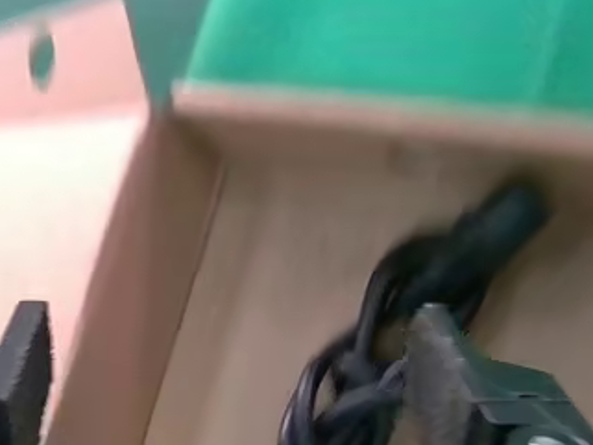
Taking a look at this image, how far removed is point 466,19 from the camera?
36.0 centimetres

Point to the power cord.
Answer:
(331, 432)

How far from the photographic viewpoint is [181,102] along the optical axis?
1.083 feet

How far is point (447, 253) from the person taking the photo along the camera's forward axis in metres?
0.29

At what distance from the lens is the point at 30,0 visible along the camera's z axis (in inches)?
17.44

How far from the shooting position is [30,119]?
0.39 meters

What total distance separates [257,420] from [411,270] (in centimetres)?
8.6

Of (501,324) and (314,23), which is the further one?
(314,23)

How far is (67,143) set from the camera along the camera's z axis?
363mm

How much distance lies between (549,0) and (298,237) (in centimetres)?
13.8

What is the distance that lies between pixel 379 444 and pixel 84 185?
0.16 meters

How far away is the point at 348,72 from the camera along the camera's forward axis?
367mm

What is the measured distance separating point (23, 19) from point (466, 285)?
0.29 m

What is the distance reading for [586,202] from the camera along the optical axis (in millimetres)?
296

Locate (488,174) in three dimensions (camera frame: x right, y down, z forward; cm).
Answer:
(6.7, -1.6, 30.2)

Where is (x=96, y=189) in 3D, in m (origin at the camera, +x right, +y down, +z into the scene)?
(-0.083, -0.014, 0.330)
